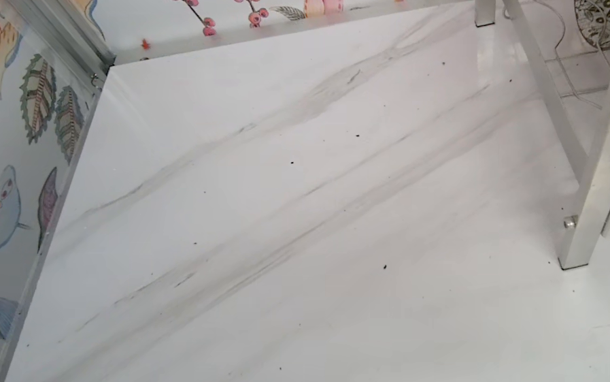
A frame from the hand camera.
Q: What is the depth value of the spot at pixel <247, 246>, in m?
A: ~0.40 m
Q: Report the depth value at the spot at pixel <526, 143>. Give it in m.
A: ~0.36 m
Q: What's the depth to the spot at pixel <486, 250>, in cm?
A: ~33 cm
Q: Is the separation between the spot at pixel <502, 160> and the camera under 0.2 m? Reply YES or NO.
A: NO
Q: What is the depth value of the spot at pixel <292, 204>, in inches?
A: ~16 in
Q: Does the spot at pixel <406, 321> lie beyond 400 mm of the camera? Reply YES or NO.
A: NO
